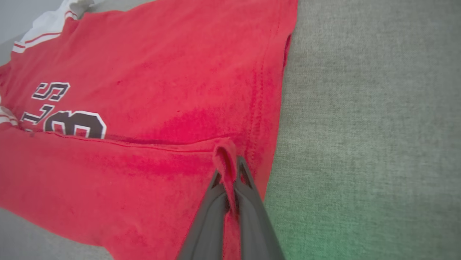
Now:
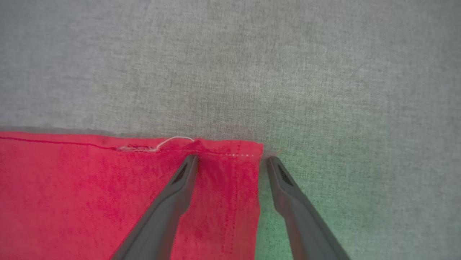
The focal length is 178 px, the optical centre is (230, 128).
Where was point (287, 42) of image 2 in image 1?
out of view
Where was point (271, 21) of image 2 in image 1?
out of view
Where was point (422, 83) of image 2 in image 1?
out of view
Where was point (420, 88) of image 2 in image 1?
out of view
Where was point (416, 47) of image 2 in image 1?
out of view
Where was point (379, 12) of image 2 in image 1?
out of view
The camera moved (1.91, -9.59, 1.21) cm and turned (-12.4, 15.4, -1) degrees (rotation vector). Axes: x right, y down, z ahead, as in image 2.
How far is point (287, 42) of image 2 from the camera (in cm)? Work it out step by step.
Match in image 1: out of view, so can't triangulate
Estimated depth ≈ 11.5 cm
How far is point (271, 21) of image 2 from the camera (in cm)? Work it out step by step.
Match in image 1: out of view, so can't triangulate
Estimated depth ≈ 11.7 cm
